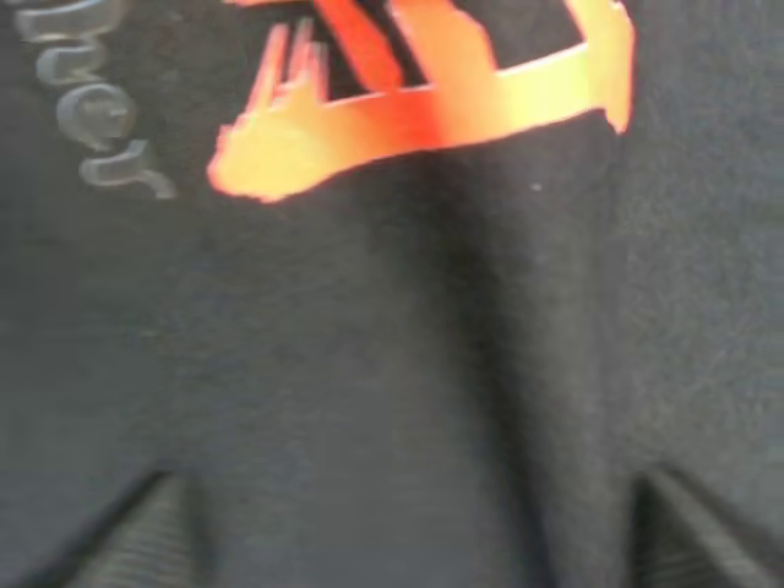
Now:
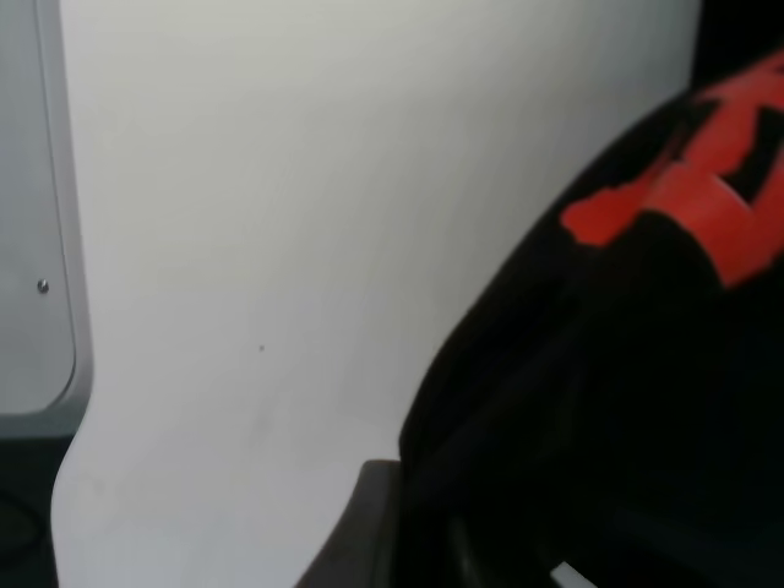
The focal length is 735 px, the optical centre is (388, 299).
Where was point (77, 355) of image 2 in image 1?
out of view
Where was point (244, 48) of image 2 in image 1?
out of view
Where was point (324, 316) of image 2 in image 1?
out of view
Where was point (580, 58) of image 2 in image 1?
out of view
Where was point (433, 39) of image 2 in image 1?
out of view
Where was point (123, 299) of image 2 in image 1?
out of view
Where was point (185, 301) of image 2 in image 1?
out of view
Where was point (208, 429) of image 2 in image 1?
out of view
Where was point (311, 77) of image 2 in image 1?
out of view
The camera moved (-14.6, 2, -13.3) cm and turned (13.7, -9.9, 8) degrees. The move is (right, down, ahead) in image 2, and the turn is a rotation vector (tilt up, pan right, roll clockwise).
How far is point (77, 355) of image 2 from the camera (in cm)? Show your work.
Match in image 1: out of view, so can't triangulate
Estimated depth: about 27.6 cm
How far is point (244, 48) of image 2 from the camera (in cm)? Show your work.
Match in image 1: out of view, so can't triangulate
Estimated depth: about 25.3 cm
